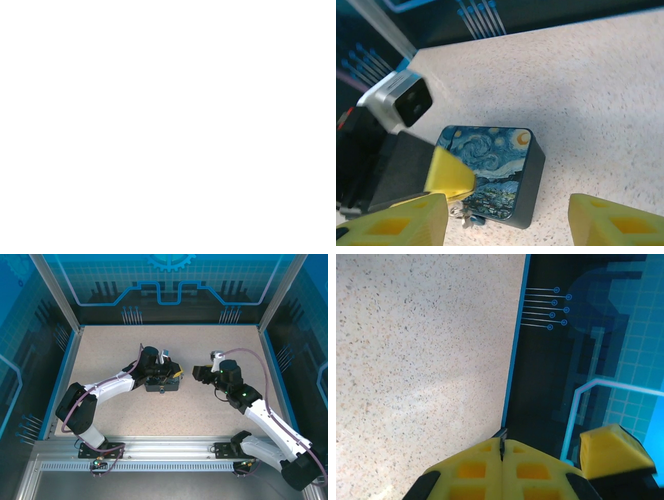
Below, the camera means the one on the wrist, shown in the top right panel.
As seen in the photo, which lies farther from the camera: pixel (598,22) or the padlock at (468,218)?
pixel (598,22)
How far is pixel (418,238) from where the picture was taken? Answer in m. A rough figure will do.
0.07
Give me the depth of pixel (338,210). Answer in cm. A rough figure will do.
14
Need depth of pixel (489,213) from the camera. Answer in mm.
268
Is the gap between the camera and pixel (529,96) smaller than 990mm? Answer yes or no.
Yes.
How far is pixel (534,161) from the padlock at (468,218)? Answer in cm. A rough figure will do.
13
